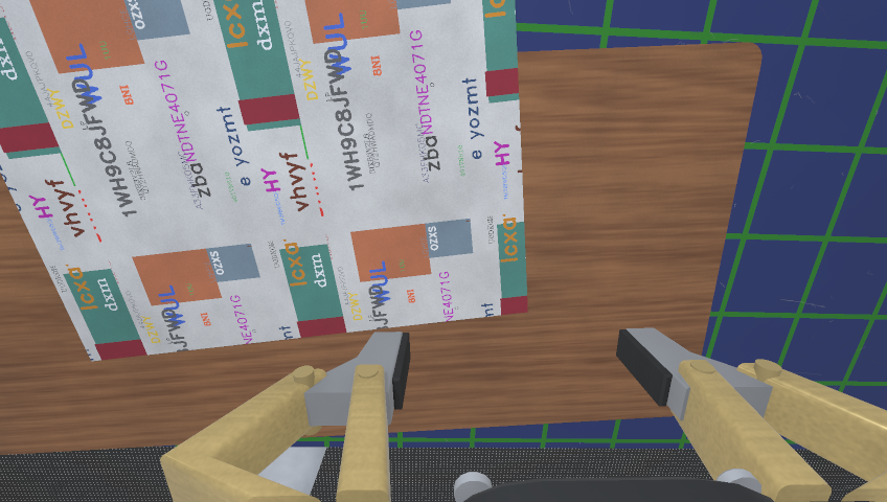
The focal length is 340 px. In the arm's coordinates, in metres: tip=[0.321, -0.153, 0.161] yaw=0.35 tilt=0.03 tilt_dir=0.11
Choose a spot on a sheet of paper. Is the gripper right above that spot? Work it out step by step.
Sheet of paper: pixel (265, 164)
Spot straight below the gripper: (472, 243)
Error right in the image ≈ -0.120 m
Error up in the image ≈ 0.050 m
Image right, in the arm's axes = (cos(yaw), sin(yaw)) = (cos(0.35), sin(0.35)) = (0.939, 0.343)
Image up, in the arm's axes = (-sin(yaw), cos(yaw)) = (-0.343, 0.939)
Move = error right × image right + error up × image up = -0.120 × (0.939, 0.343) + 0.050 × (-0.343, 0.939) = (-0.130, 0.006) m
New position = tip + move = (0.321, -0.153) + (-0.130, 0.006) = (0.191, -0.147) m
Distance to move = √((-0.130)² + 0.006²) = 0.130 m
Lined up (within 0.02 m)? 0.130 ≥ 0.02, so no
